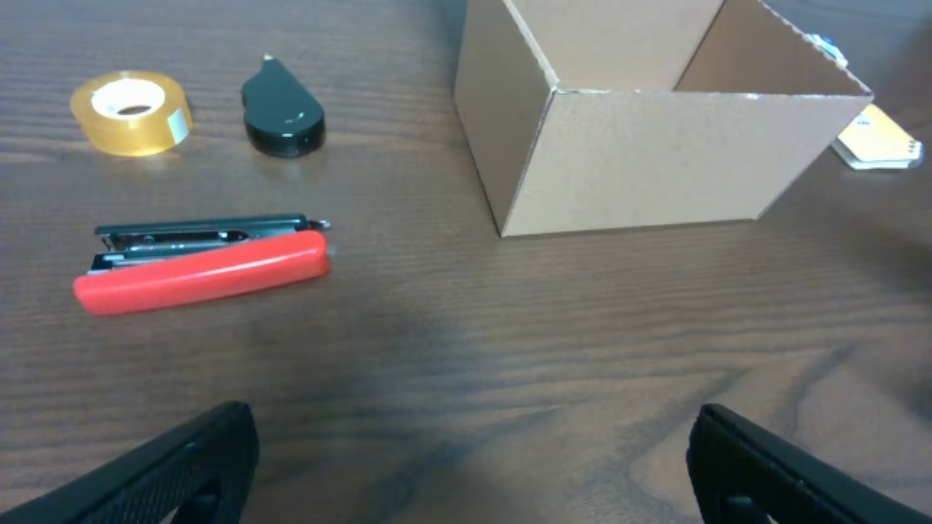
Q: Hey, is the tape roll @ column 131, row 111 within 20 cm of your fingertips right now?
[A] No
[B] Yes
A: A
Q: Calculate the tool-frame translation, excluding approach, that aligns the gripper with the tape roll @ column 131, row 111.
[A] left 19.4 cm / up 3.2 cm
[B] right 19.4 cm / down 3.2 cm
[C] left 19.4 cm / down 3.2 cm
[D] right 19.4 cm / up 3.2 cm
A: A
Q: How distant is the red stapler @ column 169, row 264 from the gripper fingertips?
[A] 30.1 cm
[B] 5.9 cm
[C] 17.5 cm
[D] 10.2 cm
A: C
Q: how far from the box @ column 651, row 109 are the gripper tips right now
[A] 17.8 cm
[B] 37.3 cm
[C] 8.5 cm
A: A
